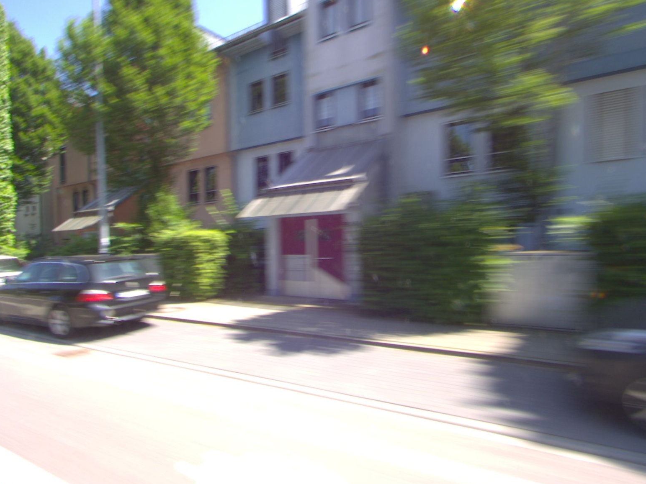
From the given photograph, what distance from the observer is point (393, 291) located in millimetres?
8061

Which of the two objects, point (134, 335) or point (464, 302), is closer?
point (464, 302)

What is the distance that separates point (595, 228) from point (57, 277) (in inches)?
370

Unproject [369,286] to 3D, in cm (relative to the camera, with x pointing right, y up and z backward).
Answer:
(95, -87, -837)

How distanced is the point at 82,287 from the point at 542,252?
870 centimetres

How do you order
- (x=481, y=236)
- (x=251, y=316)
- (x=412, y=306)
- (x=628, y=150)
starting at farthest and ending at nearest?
(x=628, y=150), (x=251, y=316), (x=412, y=306), (x=481, y=236)

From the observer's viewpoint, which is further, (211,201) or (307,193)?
(211,201)

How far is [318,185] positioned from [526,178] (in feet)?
15.9

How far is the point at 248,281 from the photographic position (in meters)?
12.7

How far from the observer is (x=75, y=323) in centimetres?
740

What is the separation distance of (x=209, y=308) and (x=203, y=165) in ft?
31.2

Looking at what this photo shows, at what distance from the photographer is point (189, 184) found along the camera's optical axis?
18.5 metres

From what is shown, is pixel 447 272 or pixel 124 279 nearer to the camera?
pixel 447 272

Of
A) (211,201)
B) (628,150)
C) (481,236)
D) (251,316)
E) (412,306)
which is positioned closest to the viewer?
(481,236)

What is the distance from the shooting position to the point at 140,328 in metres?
8.34

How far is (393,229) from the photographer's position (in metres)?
7.92

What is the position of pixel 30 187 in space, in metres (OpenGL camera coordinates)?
(-14.05, 2.53, -19.49)

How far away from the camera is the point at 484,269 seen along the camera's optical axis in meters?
7.10

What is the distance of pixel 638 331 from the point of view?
3500mm

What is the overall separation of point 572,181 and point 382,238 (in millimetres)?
5425

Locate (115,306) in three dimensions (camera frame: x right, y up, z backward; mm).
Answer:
(-3848, -1156, -7514)

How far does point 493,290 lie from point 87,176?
23.4m

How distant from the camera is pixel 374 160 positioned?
10.9 meters
